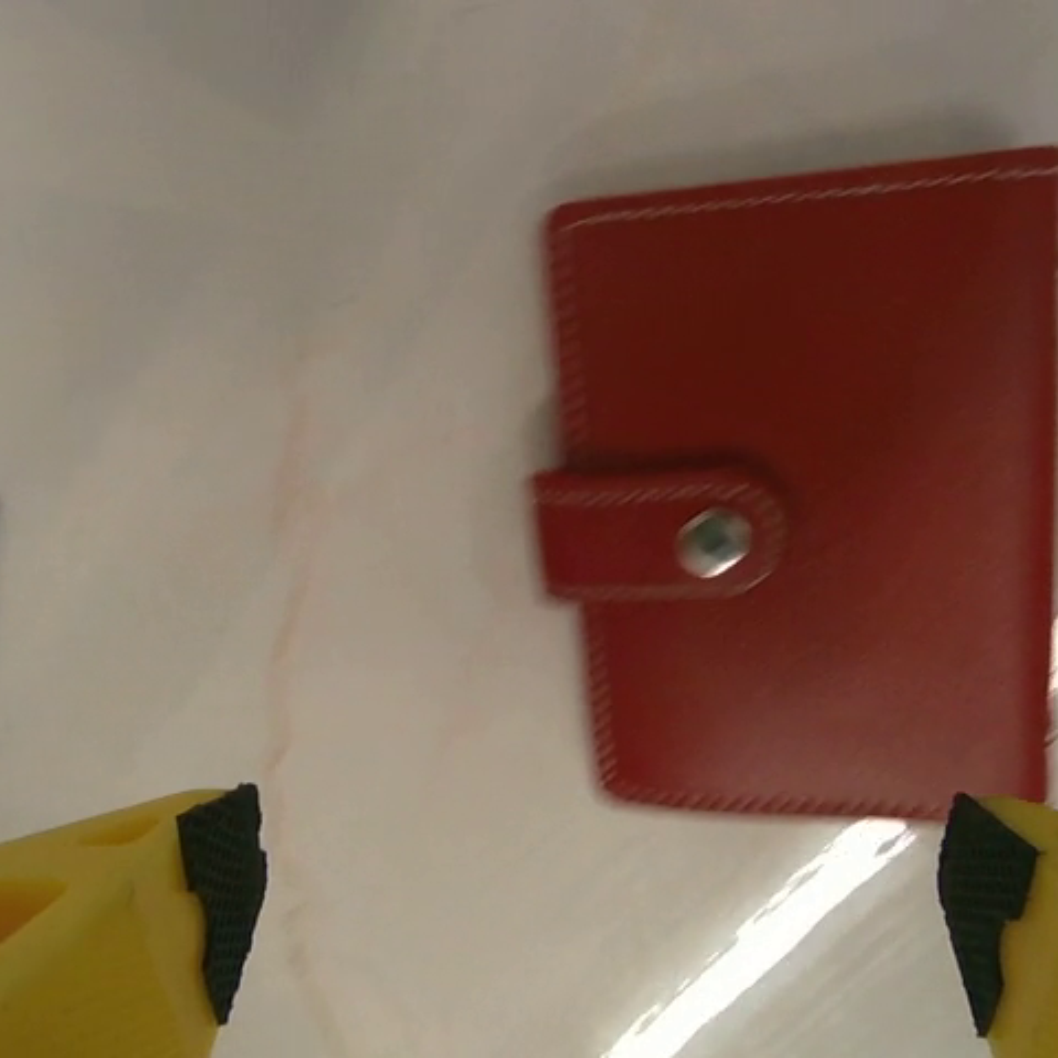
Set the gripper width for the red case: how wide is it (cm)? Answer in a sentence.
It measures about 7.6 centimetres.
